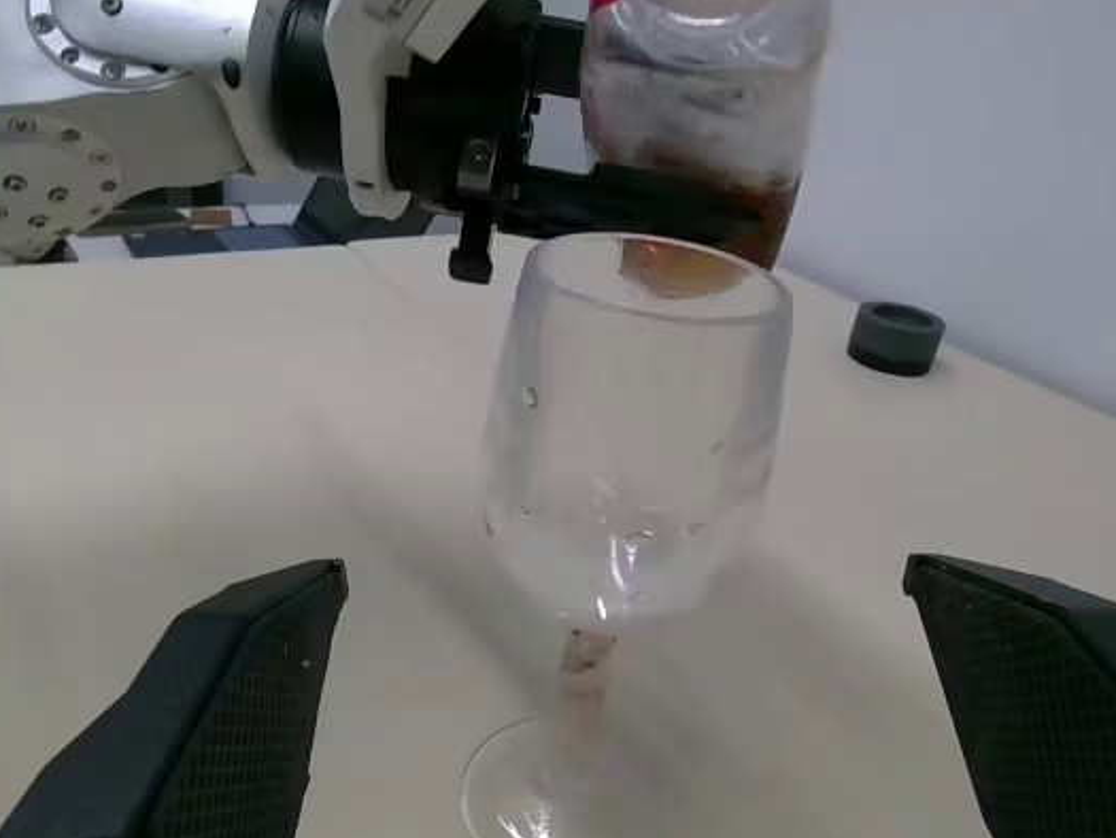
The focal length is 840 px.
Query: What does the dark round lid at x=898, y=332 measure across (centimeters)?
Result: It's about 6.2 centimeters across.
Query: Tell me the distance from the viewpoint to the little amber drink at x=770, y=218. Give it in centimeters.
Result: Somewhere near 24.3 centimeters.
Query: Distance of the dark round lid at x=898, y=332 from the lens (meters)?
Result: The dark round lid at x=898, y=332 sits about 0.603 meters away.
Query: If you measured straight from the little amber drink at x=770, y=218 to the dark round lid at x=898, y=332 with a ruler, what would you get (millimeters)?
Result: Around 409 millimeters.
